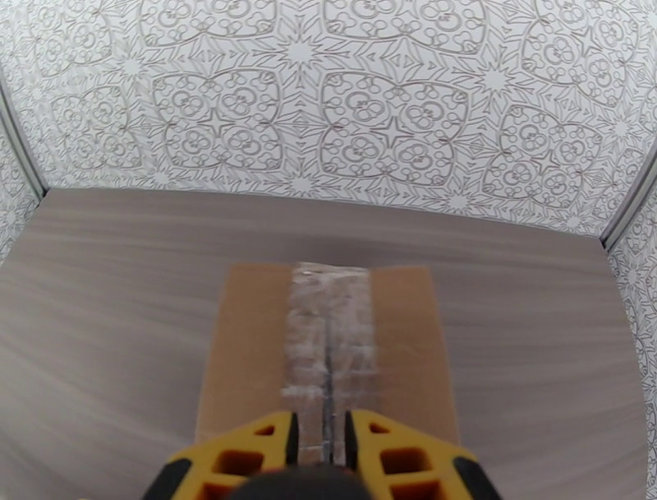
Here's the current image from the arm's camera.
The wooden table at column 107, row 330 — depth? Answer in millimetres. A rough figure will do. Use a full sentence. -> The distance between the camera and the wooden table at column 107, row 330 comes out to 354 mm.
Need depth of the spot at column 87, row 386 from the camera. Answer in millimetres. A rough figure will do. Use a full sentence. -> The spot at column 87, row 386 appears at a camera distance of 304 mm.
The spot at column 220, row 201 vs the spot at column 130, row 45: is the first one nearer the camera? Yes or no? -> no
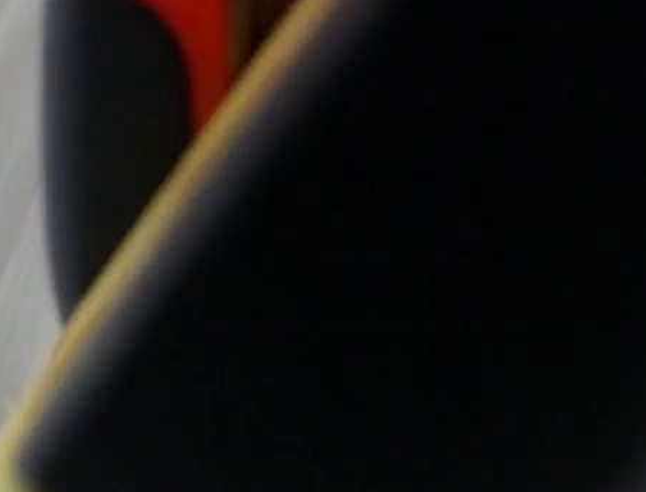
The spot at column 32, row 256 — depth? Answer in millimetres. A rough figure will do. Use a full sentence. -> The distance between the camera and the spot at column 32, row 256 comes out to 335 mm.
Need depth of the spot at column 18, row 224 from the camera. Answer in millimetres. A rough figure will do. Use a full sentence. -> The spot at column 18, row 224 appears at a camera distance of 339 mm.
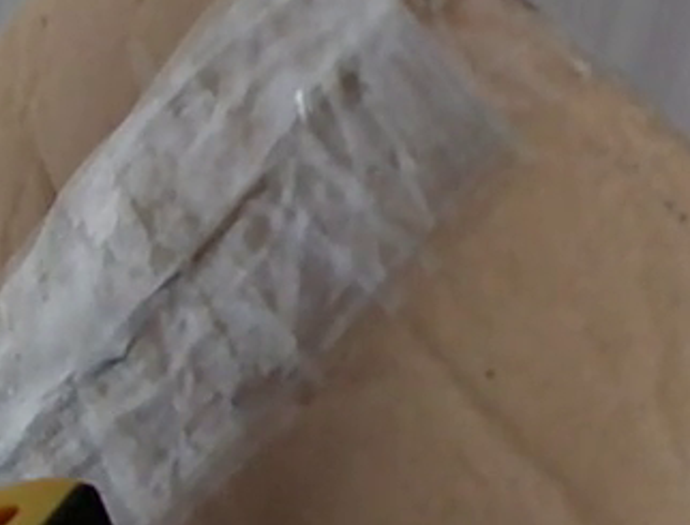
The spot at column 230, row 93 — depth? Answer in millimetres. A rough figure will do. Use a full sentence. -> The distance between the camera and the spot at column 230, row 93 comes out to 124 mm.
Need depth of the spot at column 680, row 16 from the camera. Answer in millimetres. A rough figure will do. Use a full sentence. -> The spot at column 680, row 16 appears at a camera distance of 255 mm.
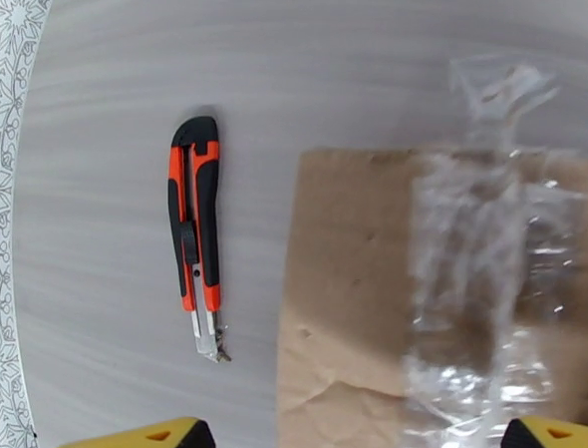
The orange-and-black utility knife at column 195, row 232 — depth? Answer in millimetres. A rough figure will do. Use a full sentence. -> The distance between the camera and the orange-and-black utility knife at column 195, row 232 comes out to 308 mm.
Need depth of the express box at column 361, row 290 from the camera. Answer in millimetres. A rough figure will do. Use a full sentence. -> The express box at column 361, row 290 appears at a camera distance of 132 mm.
